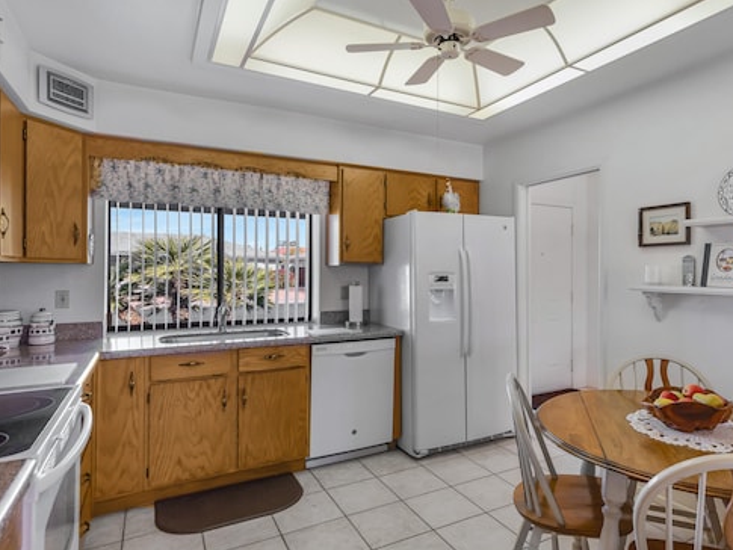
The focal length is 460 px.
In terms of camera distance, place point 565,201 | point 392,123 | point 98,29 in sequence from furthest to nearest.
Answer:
point 565,201 → point 392,123 → point 98,29

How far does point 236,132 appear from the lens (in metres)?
3.37

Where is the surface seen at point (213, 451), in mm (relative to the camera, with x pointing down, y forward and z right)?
(1070, 2921, -914)

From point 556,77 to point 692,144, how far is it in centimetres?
92

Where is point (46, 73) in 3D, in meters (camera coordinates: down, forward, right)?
(-1.11, 2.71, -1.75)

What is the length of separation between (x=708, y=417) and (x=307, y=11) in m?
2.60

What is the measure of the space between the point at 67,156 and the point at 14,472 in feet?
7.54

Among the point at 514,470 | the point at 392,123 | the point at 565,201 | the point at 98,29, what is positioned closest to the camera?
the point at 98,29

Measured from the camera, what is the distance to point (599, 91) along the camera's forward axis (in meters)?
2.88

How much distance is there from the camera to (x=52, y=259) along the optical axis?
9.19ft

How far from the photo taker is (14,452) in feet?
4.12

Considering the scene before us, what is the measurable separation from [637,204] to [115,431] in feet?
11.1

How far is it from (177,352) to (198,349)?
4.4 inches

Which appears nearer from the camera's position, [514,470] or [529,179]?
[514,470]

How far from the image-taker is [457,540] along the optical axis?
230 cm

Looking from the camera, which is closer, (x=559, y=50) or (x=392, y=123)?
(x=559, y=50)

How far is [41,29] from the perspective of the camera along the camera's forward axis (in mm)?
2421

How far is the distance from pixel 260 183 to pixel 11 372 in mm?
1879

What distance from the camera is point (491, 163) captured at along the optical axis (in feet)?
13.7

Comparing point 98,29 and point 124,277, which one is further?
point 124,277

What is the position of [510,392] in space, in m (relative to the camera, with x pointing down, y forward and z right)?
(0.50, 1.92, 0.61)

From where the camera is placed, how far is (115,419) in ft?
8.86

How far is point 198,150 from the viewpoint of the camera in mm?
3307
